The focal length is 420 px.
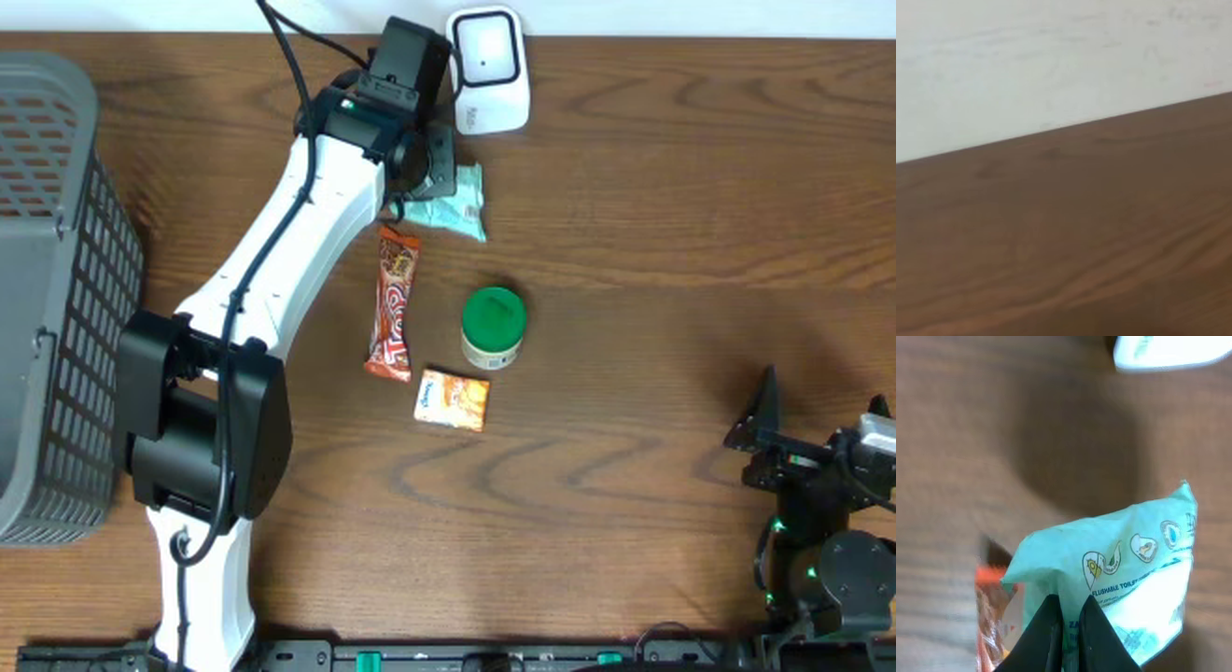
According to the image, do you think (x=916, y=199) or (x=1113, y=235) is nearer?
(x=1113, y=235)

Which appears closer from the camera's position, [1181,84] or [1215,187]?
[1215,187]

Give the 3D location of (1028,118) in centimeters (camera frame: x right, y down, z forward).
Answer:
(-5.1, -7.2, 61.1)

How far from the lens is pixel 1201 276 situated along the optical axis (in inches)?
12.83

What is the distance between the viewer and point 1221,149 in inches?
19.76

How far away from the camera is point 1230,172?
0.455 metres

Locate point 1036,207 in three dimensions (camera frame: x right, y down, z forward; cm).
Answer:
(-2.9, 4.2, 45.1)

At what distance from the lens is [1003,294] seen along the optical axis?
1.132 ft

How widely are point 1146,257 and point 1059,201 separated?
5.13 inches

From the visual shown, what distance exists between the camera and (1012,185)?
502 millimetres

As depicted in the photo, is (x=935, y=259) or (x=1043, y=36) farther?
(x=1043, y=36)

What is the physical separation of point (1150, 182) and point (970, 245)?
203 millimetres

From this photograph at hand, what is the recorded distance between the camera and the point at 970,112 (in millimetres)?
591

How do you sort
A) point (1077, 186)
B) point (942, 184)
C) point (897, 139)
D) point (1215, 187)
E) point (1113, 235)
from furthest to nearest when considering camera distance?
1. point (897, 139)
2. point (942, 184)
3. point (1077, 186)
4. point (1215, 187)
5. point (1113, 235)

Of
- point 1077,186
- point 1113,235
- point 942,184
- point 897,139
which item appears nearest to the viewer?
point 1113,235

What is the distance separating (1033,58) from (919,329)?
379 millimetres

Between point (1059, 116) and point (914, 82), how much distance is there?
20.4 centimetres

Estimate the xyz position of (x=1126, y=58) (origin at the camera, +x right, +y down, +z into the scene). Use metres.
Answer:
(0.090, -0.158, 0.600)

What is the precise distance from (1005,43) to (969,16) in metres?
0.055

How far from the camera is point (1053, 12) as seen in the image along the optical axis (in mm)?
554

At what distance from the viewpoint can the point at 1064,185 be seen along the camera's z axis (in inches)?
19.04

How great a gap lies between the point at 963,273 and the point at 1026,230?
0.076 meters

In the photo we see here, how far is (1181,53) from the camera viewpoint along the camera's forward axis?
2.008ft
